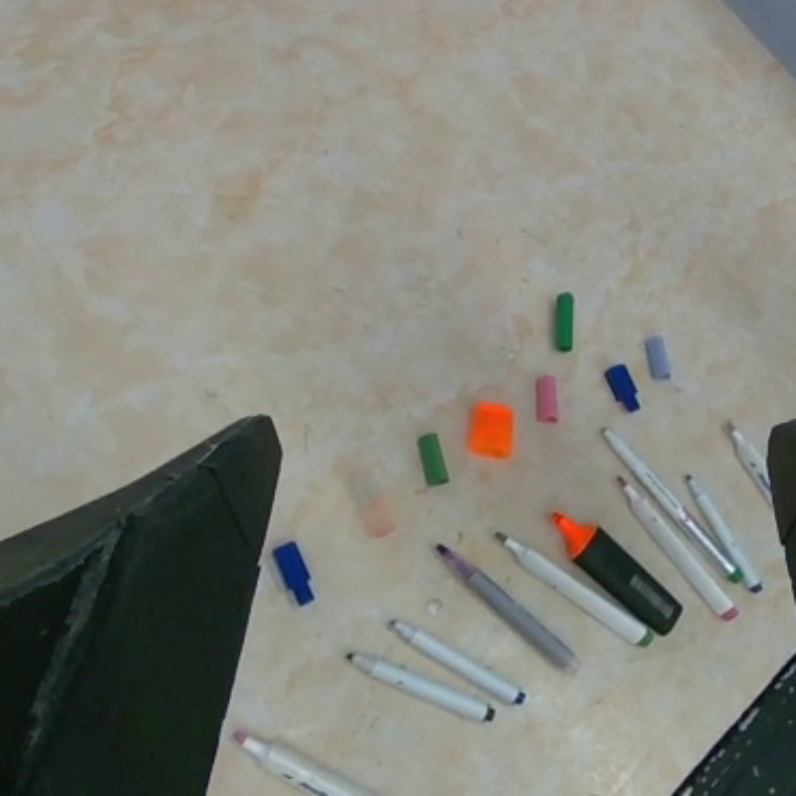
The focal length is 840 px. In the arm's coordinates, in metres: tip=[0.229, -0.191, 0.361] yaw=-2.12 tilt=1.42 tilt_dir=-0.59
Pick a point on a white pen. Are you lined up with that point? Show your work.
White pen: pixel (440, 653)
Spot straight below the gripper: (328, 701)
Error right in the image ≈ 0.056 m
Error up in the image ≈ 0.027 m
Image right, in the arm's axes = (cos(yaw), sin(yaw)) = (cos(-2.12), sin(-2.12)) = (-0.522, -0.853)
Image up, in the arm's axes = (-sin(yaw), cos(yaw)) = (0.853, -0.522)
Move = error right × image right + error up × image up = 0.056 × (-0.522, -0.853) + 0.027 × (0.853, -0.522) = (-0.006, -0.062) m
New position = tip + move = (0.229, -0.191) + (-0.006, -0.062) = (0.223, -0.253) m
Length of the move = √((-0.006)² + (-0.062)²) = 0.062 m
Lined up (within 0.02 m)? 0.062 ≥ 0.02, so no
